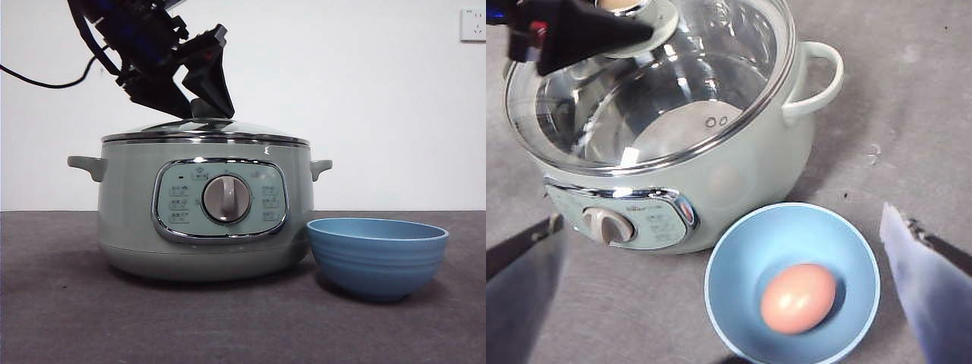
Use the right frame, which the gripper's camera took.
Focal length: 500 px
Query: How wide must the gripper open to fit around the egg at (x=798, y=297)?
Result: About 58 mm.
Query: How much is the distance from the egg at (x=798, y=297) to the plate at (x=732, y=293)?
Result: About 52 mm.
